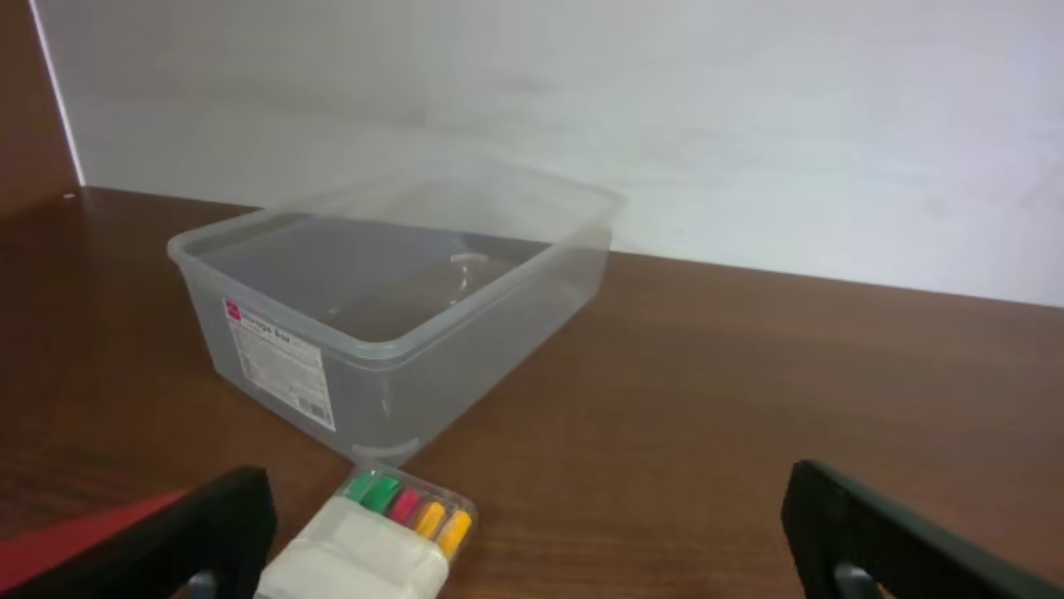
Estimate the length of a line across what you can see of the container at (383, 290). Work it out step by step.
Actual size ~ 31.8 cm
Edge pixels: (217, 369), (606, 256)
Size in pixels = sqrt((606 - 217)**2 + (369 - 256)**2) = 405 px
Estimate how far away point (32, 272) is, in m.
0.462
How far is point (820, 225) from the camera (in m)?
0.604
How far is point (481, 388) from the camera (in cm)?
37.1
